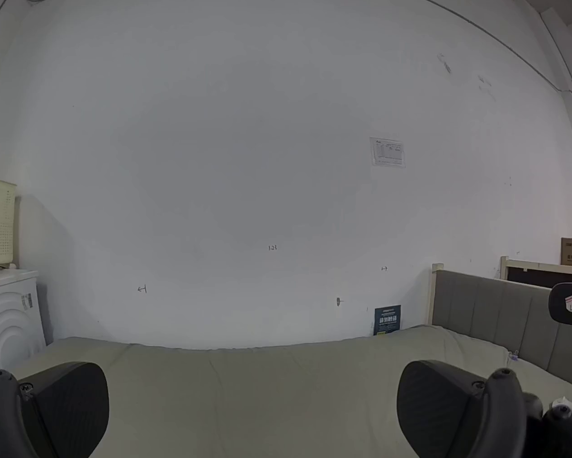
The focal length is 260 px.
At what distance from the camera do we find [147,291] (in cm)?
108.7

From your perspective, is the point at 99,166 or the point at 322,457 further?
the point at 99,166

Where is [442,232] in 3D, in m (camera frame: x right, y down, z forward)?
(0.957, 0.015, 1.391)

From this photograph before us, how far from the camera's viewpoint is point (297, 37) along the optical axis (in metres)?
1.256

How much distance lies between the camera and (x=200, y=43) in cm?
115.6

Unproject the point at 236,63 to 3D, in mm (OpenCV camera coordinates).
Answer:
(-241, -898, 1190)

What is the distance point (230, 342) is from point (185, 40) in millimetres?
1671

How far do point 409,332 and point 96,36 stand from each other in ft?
8.402

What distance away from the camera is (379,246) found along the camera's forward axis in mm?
1310

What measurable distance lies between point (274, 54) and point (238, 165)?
70.0cm

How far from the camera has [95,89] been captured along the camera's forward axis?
104.1 centimetres

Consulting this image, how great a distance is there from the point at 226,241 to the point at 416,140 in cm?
123.5

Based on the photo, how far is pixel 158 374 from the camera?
76.4 centimetres

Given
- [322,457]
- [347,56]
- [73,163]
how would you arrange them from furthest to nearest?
[347,56] → [73,163] → [322,457]

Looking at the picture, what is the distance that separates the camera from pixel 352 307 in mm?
1274

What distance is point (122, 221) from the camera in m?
1.073

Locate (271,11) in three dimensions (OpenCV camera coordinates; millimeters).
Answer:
(-44, -1355, 1236)

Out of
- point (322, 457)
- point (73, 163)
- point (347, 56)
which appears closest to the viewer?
point (322, 457)

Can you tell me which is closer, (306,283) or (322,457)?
(322,457)

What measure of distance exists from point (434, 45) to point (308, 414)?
7.795ft

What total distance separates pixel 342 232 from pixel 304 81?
0.833 m

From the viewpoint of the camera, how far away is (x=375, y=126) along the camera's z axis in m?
1.323
